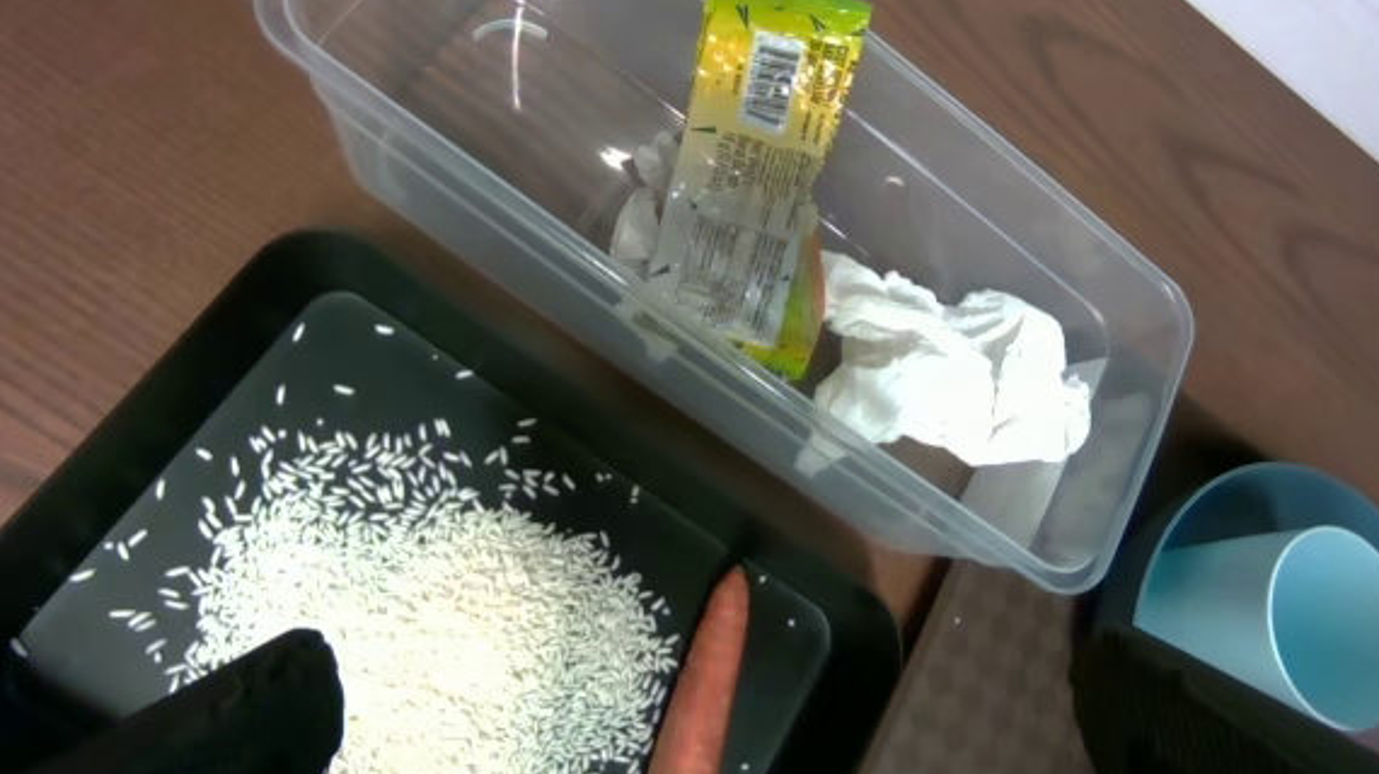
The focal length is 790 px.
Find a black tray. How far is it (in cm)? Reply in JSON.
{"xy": [10, 707], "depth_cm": 24.2}
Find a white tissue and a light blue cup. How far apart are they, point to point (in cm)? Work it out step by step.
White tissue: at (947, 378), depth ≈ 30.5 cm
Light blue cup: at (1295, 608), depth ≈ 33.3 cm
Offset in the image plane ≈ 18.7 cm
Depth offset = 33.3 - 30.5 = 2.8 cm
Total distance = √(offset in the image plane² + depth offset²) = √(18.7² + 2.8²) = 18.9 cm
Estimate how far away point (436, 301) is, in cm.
28.9
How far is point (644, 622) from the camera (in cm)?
30.5
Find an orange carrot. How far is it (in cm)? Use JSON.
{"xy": [688, 751], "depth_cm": 28.2}
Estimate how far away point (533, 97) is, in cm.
33.5
